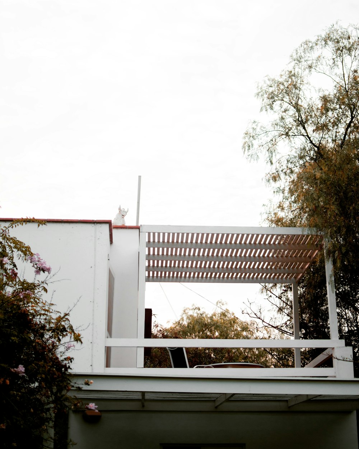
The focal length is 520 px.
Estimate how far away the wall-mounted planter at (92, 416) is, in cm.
827.3
